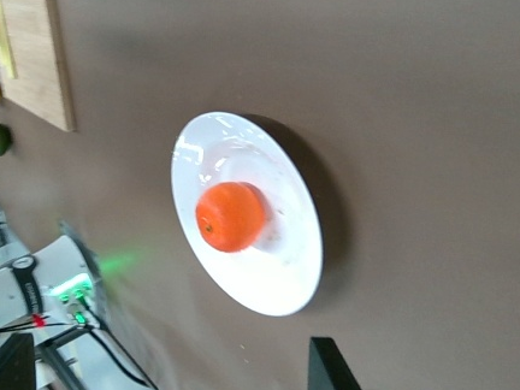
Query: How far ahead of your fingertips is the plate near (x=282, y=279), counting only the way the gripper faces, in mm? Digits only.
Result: 305
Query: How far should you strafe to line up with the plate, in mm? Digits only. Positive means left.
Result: -91
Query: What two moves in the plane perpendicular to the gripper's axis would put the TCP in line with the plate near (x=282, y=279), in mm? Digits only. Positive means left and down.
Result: [-91, 81]
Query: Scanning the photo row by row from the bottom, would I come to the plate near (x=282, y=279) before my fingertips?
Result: no
